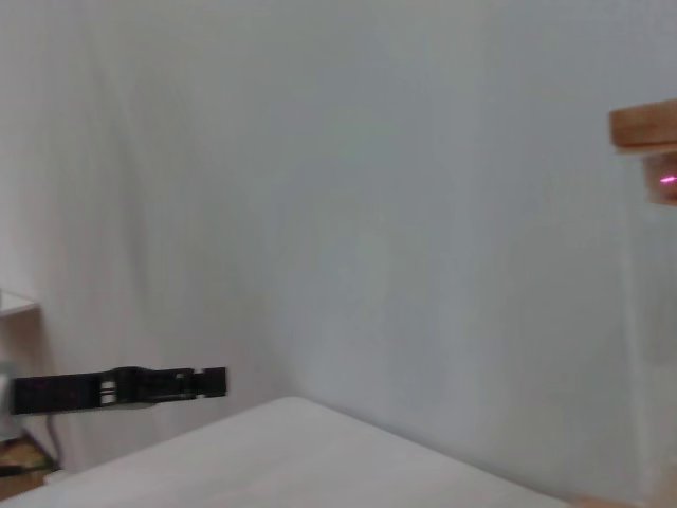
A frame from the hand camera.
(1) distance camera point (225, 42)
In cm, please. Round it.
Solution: ~78 centimetres
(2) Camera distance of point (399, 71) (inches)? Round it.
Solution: ~23 inches
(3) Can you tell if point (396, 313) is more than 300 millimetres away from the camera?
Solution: yes
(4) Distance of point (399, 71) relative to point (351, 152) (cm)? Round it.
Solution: ~10 centimetres
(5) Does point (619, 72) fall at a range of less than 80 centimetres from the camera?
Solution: yes
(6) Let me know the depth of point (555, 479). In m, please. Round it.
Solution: ~0.55 metres
